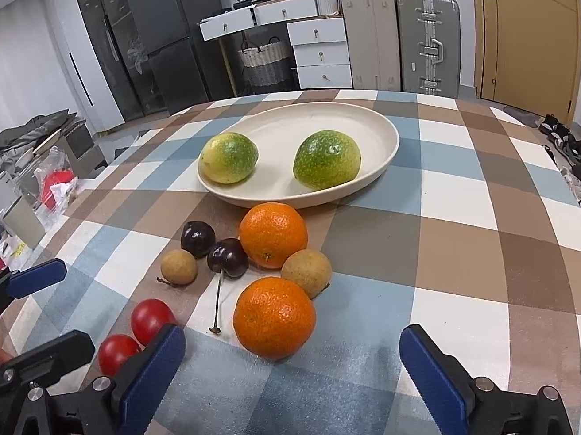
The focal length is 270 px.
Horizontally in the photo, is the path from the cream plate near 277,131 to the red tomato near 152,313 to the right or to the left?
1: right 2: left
2
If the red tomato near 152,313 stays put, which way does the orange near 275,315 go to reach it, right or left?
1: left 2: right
1
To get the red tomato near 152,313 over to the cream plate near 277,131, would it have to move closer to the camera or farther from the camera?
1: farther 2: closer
1
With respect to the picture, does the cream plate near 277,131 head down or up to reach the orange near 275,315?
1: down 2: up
1
